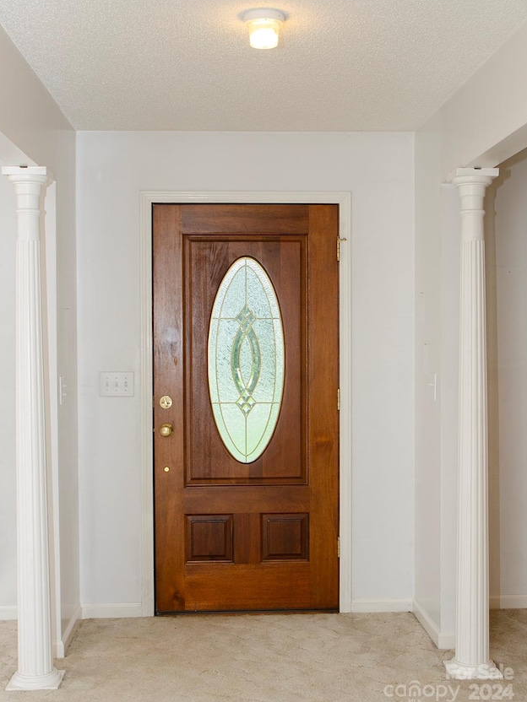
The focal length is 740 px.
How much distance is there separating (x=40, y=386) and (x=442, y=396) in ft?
5.70

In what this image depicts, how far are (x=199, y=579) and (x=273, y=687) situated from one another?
889mm

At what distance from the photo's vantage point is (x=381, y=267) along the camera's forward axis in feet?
12.4

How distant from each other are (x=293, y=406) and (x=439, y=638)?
128 cm

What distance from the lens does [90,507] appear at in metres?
3.73

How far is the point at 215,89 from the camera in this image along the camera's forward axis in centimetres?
304

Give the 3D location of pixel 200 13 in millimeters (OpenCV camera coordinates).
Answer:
(-196, -1054, 2317)

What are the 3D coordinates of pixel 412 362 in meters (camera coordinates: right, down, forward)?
(0.76, 0.06, 3.80)

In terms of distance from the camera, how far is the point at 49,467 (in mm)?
3210

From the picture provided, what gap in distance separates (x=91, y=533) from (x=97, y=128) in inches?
79.4

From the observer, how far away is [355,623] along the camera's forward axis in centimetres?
366

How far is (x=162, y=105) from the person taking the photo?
324cm

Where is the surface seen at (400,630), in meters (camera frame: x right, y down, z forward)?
(0.66, 1.35, 3.57)

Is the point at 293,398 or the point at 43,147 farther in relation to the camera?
the point at 293,398

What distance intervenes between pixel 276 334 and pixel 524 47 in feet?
5.95

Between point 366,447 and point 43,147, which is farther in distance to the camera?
point 366,447

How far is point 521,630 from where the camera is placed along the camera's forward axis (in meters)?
3.56

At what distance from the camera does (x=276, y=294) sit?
377cm

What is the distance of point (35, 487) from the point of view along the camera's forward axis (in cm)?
294

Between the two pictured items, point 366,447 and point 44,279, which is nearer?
point 44,279

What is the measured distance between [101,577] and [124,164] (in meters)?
2.09
